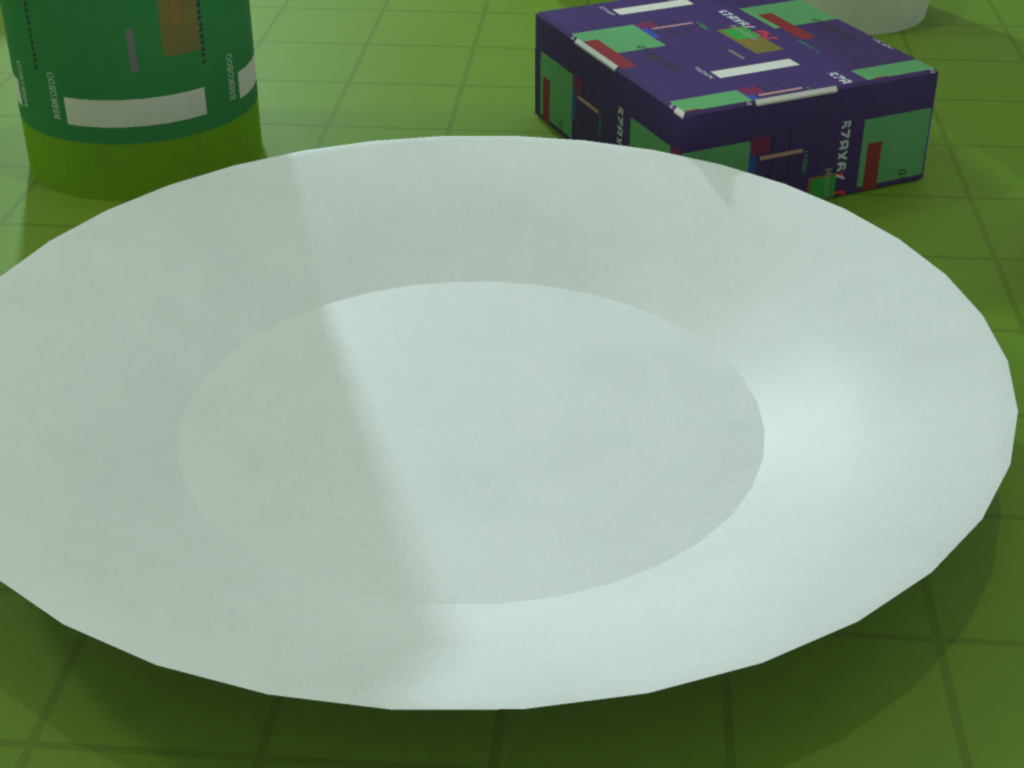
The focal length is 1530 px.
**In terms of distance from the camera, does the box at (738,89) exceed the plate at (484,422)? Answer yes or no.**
yes

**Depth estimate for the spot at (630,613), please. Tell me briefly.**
The spot at (630,613) sits about 229mm away.

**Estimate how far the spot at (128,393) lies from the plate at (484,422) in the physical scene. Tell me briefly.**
They're about 67mm apart.

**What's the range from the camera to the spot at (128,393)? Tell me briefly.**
Estimated at 285mm.

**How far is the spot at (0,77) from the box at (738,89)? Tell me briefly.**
About 224mm apart.

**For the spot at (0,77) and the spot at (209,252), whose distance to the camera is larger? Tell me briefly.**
Probably the spot at (0,77).

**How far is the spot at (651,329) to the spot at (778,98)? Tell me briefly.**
About 77mm apart.

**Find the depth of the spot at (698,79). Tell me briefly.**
The camera is 365mm from the spot at (698,79).

